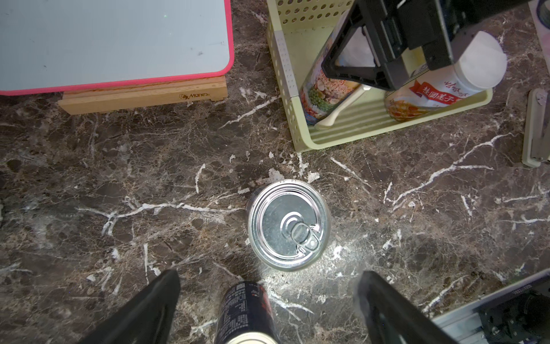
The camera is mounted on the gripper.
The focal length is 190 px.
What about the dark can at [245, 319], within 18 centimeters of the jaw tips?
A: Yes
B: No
A
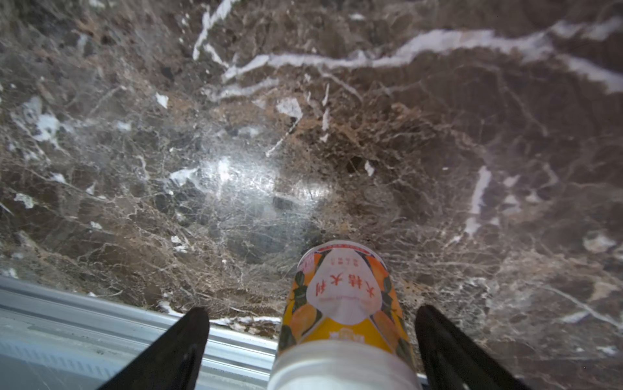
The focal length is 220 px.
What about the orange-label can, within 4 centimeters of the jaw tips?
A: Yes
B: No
A
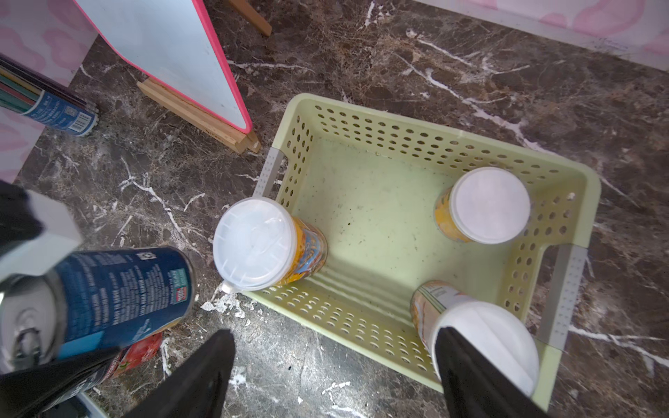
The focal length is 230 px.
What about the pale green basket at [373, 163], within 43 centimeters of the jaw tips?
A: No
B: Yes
B
